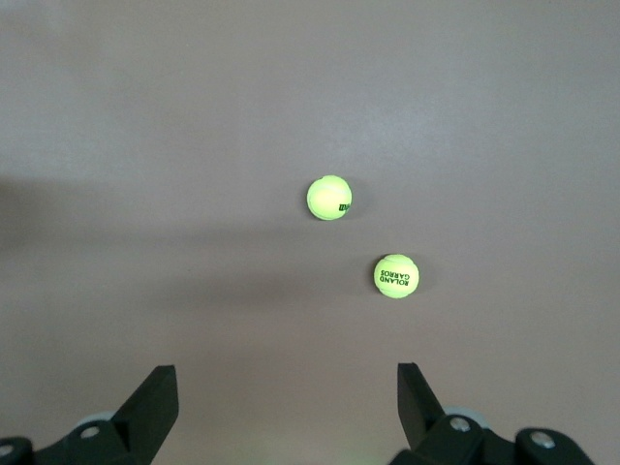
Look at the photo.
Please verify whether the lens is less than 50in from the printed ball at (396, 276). yep
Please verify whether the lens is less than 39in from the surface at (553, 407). yep
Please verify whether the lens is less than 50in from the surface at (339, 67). yep
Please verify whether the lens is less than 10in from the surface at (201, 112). nope
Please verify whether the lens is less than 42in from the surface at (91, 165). yep
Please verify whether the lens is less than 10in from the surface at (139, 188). nope
